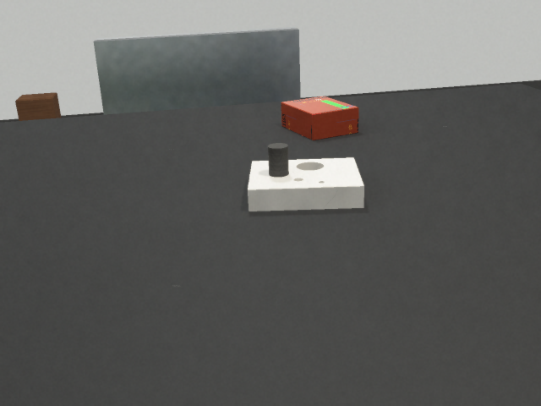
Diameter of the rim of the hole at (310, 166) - 0.025m
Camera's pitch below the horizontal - 21 deg
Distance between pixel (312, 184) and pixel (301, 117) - 0.229m
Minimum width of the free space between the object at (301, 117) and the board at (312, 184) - 0.132m
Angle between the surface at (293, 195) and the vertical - 0 deg
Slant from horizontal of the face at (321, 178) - 0 deg
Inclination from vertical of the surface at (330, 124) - 0 deg
